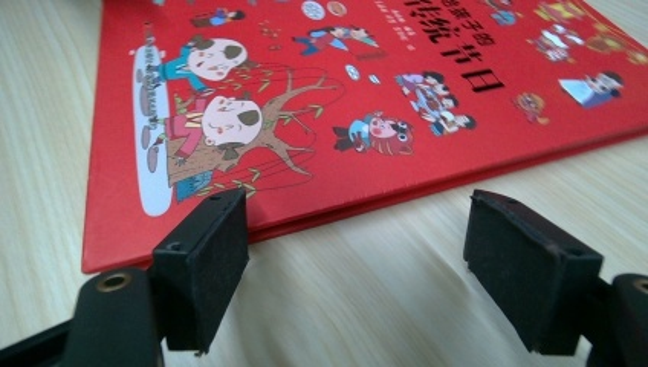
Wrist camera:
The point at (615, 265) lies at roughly 4 in from the camera.
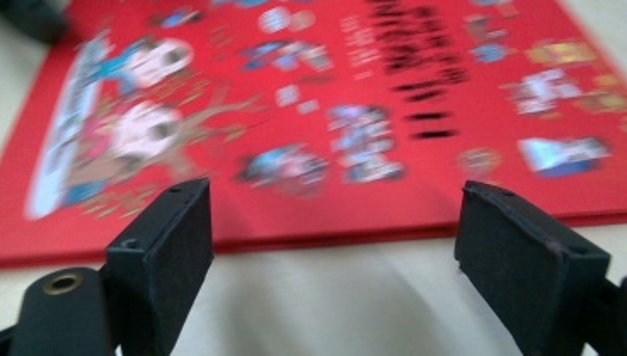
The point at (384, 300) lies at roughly 5 in from the camera.
